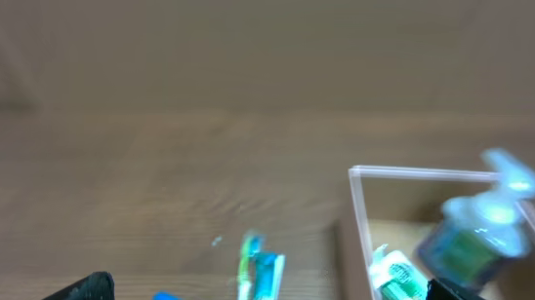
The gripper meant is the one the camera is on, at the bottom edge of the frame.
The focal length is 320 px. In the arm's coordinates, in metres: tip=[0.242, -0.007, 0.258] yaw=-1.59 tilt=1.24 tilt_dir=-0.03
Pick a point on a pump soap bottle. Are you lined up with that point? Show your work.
Pump soap bottle: pixel (478, 239)
Spot straight below the gripper: below the image
Error right in the image ~ 0.214 m
Error up in the image ~ 0.139 m
Image right, in the arm's axes = (cos(yaw), sin(yaw)) = (cos(-1.59), sin(-1.59)) = (-0.019, -1.000)
Image up, in the arm's axes = (-sin(yaw), cos(yaw)) = (1.000, -0.019)
Move = error right * image right + error up * image up = 0.214 * (-0.019, -1.000) + 0.139 * (1.000, -0.019) = (0.135, -0.217) m
New position = tip + move = (0.242, -0.007) + (0.135, -0.217) = (0.377, -0.224) m
Length of the move = sqrt(0.135**2 + (-0.217)**2) = 0.256 m
Lined up (within 0.02 m)? 0.256 >= 0.02, so no
